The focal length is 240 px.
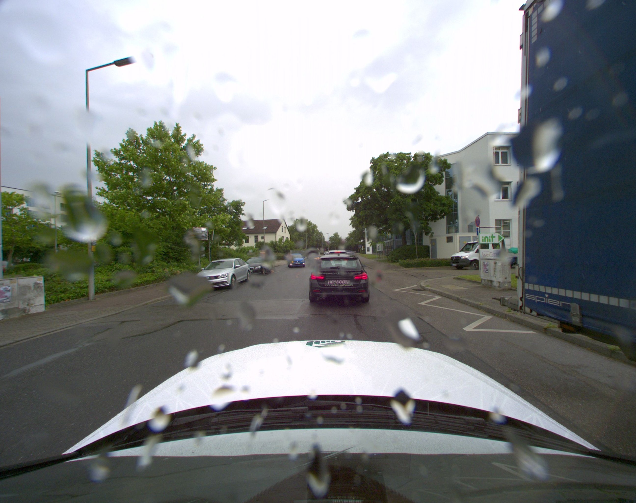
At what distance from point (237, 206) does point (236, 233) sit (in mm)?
3671

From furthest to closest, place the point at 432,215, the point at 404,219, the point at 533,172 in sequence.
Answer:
1. the point at 432,215
2. the point at 404,219
3. the point at 533,172

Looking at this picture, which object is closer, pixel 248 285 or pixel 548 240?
pixel 548 240

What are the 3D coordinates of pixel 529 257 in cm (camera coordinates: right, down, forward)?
(187, 7, 215)

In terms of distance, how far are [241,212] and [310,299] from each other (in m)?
24.3

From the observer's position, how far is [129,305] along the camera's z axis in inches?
319

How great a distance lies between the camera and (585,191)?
5.58ft

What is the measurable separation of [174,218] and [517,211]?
73.3 ft

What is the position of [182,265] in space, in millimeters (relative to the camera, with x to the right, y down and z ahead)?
(-9637, 1034, 16409)

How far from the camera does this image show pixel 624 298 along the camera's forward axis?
1462 mm

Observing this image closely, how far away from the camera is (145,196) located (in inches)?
712

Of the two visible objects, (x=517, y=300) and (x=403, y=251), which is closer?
(x=517, y=300)

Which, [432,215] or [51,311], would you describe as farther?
[432,215]

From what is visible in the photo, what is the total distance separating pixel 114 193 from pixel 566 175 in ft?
70.5

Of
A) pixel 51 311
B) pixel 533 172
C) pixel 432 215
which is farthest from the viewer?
pixel 432 215

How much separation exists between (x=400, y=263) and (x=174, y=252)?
1834cm

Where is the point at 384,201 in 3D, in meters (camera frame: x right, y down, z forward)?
(8.04, -6.21, 31.01)

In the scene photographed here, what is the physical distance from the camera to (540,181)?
2.05m

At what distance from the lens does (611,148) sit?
1547mm

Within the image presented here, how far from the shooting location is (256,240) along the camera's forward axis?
60.0 metres

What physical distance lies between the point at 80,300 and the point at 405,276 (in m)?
14.8

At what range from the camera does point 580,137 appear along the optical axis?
1.72 meters

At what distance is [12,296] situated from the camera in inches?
248
